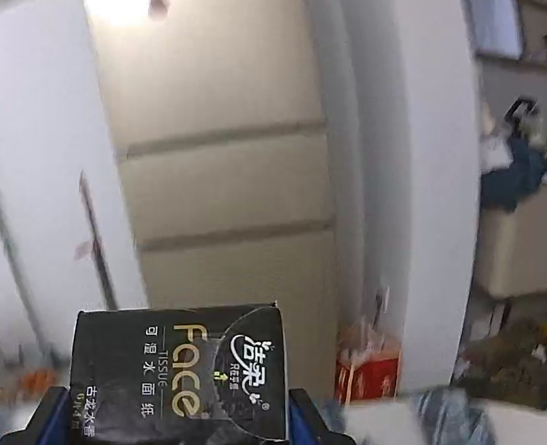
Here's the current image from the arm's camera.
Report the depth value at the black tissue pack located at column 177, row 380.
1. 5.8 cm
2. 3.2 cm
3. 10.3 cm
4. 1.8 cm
3
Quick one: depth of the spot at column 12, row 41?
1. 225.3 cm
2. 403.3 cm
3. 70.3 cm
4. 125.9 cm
4
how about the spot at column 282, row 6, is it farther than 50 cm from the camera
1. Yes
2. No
1
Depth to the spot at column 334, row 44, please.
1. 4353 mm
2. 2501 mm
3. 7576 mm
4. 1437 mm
4
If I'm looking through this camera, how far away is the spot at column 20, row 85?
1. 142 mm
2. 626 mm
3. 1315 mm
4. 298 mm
3
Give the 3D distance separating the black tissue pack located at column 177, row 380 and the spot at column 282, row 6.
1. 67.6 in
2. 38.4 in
2
